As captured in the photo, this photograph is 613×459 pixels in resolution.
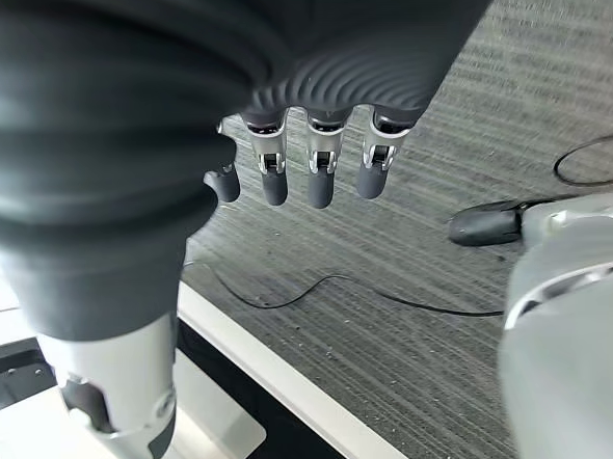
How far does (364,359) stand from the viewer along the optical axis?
2.293 ft

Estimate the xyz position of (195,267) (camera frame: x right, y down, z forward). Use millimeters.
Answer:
(-314, 110, 916)

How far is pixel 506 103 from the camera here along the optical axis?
0.588 metres

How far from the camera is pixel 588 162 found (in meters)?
0.539

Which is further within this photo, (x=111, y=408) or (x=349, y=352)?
(x=349, y=352)

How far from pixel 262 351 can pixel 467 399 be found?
0.449 meters

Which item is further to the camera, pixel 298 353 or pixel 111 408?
pixel 298 353

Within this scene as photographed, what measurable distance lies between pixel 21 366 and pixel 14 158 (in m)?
0.654

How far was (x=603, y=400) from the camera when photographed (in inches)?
5.96

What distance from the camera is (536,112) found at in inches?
22.43

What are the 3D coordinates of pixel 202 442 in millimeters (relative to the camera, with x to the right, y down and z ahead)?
(-170, 348, 514)

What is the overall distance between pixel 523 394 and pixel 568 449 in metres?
0.037

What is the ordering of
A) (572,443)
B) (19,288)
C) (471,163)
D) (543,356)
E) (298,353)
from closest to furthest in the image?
1. (19,288)
2. (572,443)
3. (543,356)
4. (471,163)
5. (298,353)

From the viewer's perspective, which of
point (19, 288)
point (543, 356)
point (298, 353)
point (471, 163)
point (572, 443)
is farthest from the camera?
point (298, 353)

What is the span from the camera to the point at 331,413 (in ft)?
2.328

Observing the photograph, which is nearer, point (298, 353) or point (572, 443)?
point (572, 443)

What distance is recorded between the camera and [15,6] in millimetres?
39

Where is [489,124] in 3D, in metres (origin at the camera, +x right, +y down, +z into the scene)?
(0.320, -0.183, 0.598)

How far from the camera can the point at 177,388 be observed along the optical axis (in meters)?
0.588

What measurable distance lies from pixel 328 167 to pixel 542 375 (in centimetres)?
16.0

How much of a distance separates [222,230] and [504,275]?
64.2cm

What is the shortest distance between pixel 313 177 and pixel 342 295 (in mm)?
572

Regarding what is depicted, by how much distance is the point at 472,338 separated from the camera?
2.008 feet
